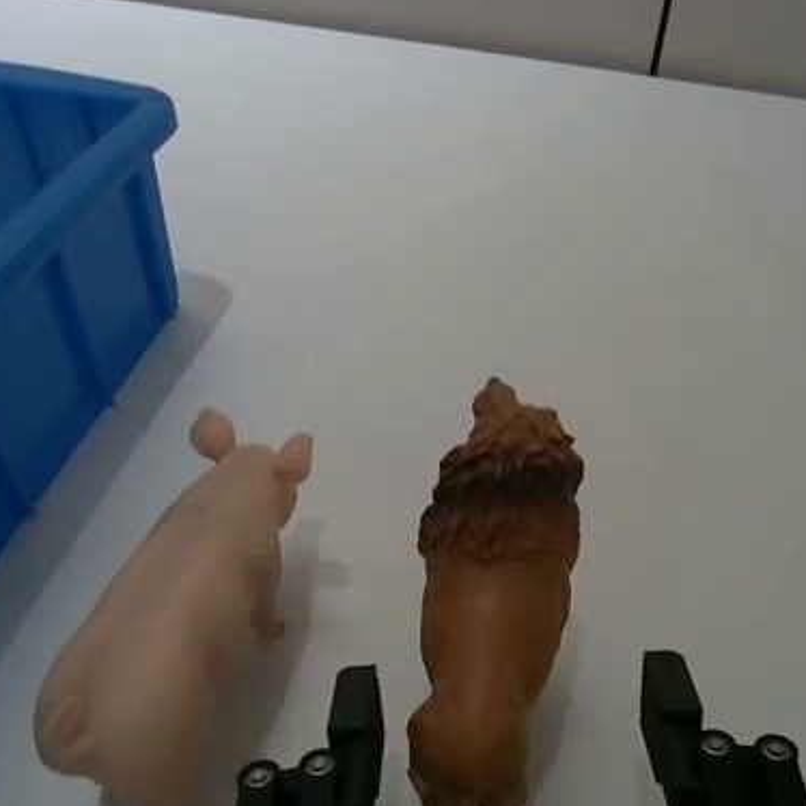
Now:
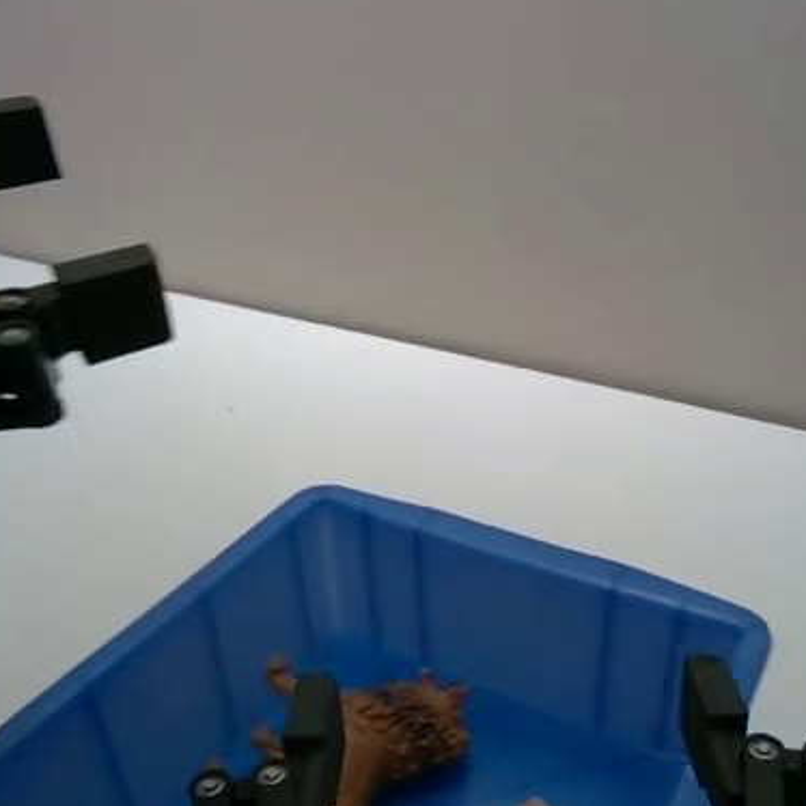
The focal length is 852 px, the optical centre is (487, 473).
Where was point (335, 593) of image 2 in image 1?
out of view
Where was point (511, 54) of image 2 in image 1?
out of view
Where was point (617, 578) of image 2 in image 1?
[20, 78]
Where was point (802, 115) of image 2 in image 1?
out of view
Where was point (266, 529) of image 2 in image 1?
out of view
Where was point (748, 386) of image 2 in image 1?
out of view
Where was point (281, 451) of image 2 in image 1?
out of view
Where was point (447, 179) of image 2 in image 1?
out of view
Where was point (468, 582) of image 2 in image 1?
out of view
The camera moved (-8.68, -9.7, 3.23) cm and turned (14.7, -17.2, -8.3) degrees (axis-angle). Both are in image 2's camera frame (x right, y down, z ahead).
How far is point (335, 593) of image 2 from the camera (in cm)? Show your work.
Match in image 1: out of view, so can't triangulate
Estimated depth ≈ 34.0 cm
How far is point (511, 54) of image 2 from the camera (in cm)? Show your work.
Match in image 1: out of view, so can't triangulate
Estimated depth ≈ 48.9 cm
